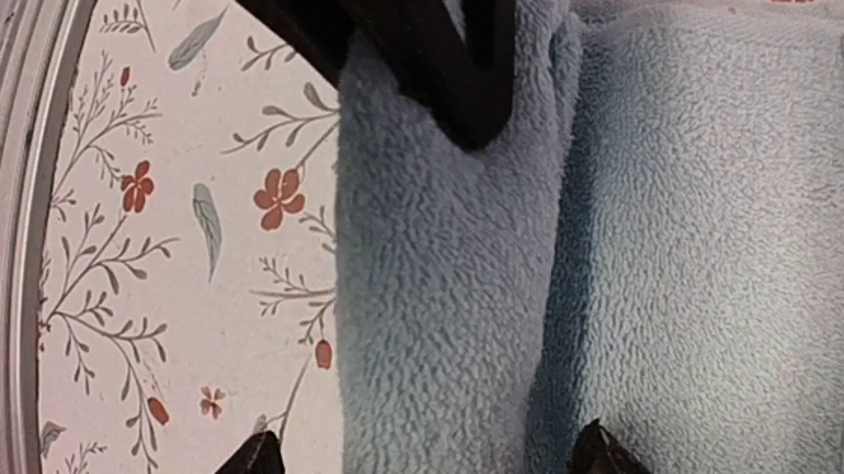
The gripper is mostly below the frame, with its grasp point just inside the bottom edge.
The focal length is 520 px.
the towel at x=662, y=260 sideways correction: 5.6 centimetres right.
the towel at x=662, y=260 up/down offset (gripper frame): 2.5 centimetres up.
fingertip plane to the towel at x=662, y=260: 3.2 centimetres.
